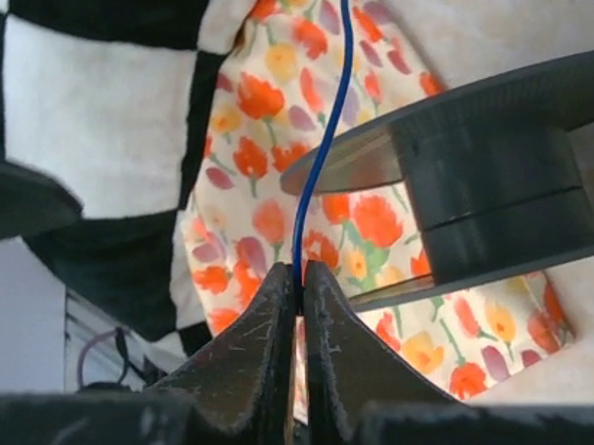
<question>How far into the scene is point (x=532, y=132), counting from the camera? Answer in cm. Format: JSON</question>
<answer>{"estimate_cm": 26.8}</answer>
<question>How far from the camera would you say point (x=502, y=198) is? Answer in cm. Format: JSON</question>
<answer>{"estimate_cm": 26.3}</answer>
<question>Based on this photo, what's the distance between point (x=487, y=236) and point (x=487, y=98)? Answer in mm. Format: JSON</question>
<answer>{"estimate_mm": 67}</answer>
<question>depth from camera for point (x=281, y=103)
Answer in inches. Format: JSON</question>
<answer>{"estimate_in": 20.2}</answer>
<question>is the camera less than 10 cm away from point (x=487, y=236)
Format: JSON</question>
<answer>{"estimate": false}</answer>
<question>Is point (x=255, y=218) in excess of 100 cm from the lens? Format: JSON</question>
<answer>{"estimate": false}</answer>
